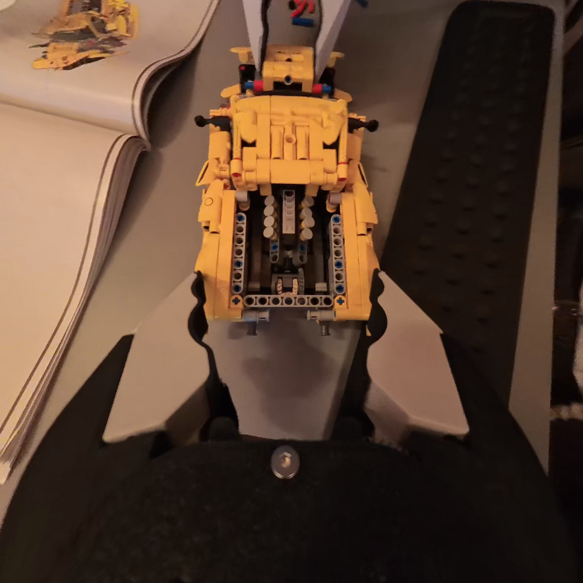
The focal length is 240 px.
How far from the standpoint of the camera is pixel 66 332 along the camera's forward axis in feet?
0.584

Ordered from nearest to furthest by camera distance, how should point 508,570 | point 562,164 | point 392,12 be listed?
point 508,570 < point 562,164 < point 392,12

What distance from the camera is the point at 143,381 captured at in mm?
70

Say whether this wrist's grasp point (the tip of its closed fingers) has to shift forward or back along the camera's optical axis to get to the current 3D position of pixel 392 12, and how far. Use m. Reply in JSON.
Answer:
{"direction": "forward", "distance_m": 0.125}

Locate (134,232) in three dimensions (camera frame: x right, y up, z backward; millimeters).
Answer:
(-130, 49, -203)

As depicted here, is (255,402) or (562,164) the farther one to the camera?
(562,164)

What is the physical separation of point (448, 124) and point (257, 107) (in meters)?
0.178

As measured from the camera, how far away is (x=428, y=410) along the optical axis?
63 millimetres

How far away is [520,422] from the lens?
179mm

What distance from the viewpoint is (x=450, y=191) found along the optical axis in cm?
20.0

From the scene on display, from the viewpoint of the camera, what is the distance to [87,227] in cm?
18.4

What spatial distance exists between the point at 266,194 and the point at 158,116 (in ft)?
0.537

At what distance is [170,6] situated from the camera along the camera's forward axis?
0.861 ft

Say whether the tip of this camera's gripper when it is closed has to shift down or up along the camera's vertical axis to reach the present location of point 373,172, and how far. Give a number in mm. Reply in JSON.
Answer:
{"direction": "up", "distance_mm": 96}

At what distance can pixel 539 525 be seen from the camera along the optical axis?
4.5cm

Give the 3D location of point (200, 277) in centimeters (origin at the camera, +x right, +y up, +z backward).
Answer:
(-4.5, 0.7, -12.0)

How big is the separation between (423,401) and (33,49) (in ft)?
1.197

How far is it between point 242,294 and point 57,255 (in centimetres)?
15.3

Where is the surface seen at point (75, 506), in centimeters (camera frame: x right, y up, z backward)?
(-4.1, -4.1, -4.7)

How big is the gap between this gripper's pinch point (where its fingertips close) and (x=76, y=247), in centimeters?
16.6

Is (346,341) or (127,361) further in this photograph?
(346,341)

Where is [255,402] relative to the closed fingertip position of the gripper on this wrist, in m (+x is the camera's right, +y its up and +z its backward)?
(-0.026, -0.095, -0.024)

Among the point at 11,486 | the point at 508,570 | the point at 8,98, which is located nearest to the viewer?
the point at 508,570

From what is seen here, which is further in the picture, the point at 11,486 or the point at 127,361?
the point at 11,486

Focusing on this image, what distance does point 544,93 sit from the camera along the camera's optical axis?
0.220 metres

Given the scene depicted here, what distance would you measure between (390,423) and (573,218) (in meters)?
0.315

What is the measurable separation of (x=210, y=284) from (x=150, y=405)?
90mm
